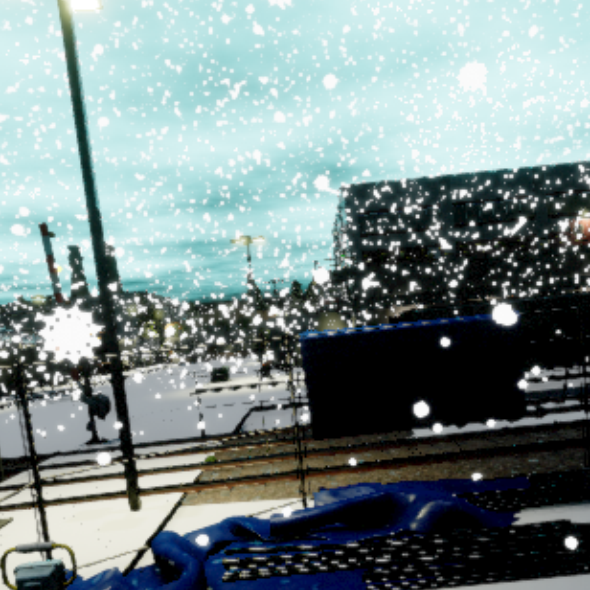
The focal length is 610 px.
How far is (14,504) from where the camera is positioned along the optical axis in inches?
493

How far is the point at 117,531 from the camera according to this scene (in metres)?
10.1

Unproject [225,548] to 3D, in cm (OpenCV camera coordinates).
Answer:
(-108, 390, 890)

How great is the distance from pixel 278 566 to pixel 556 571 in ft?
11.5

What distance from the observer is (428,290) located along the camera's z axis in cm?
5290

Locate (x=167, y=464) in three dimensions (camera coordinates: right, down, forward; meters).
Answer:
(-3.34, 4.52, 15.74)

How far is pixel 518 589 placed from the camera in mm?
6479

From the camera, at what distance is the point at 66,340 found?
1.59 meters

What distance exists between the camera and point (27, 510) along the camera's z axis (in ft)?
40.6

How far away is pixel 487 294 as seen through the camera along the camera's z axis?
5141 cm

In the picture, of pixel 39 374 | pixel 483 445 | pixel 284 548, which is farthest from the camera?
pixel 39 374

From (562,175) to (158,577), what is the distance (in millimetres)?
53404

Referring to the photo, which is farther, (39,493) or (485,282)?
(485,282)

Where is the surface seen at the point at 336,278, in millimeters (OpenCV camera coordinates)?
(3829, -1039, 56930)

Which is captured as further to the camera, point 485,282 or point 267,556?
point 485,282

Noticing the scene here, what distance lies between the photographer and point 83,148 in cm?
1182

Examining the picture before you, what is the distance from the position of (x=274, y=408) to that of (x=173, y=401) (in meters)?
12.2

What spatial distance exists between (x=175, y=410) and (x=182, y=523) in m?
18.9

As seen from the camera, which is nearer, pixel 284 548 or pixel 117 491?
pixel 284 548

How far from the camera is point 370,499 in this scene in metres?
8.95

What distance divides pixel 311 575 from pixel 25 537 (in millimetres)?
5785

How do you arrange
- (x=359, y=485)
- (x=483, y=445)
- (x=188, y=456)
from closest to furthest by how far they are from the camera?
(x=359, y=485) < (x=483, y=445) < (x=188, y=456)

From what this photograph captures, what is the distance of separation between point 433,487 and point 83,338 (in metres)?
9.63
